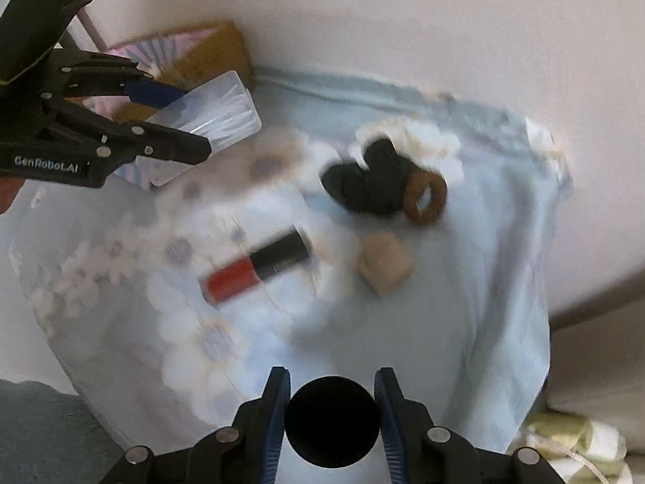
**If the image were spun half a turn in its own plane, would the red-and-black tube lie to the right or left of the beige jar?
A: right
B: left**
A

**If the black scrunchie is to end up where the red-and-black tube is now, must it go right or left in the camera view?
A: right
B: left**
B

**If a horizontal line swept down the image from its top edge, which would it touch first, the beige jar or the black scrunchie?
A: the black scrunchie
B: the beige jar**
A

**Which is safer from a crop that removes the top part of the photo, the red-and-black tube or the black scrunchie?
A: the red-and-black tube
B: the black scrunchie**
A

